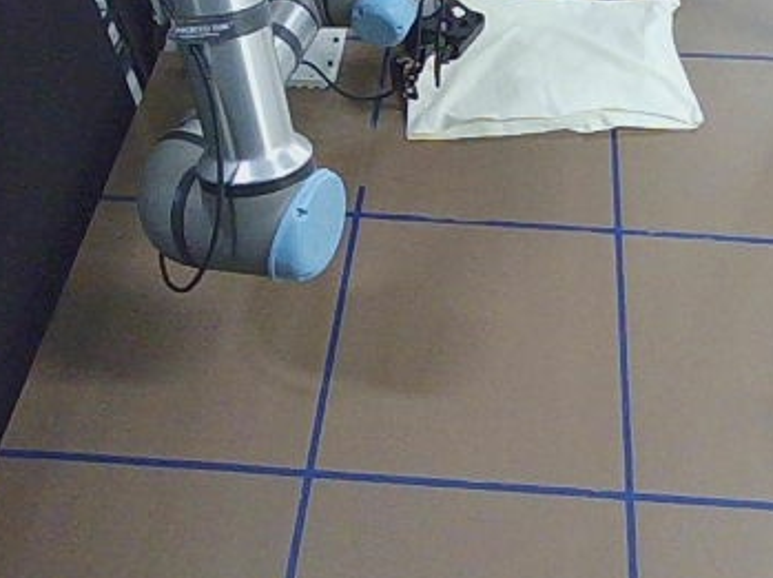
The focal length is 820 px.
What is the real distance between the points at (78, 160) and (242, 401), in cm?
50.2
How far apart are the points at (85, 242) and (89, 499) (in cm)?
41.1
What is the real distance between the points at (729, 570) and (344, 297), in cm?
60.7
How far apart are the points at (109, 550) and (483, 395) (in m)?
0.49
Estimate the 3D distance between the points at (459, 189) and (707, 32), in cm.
58.8
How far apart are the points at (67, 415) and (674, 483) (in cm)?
78.1
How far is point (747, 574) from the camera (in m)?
0.95
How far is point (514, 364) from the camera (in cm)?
111.0
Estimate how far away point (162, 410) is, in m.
1.07
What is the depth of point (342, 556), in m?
0.97
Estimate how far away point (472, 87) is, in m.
1.40
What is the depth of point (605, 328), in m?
1.14
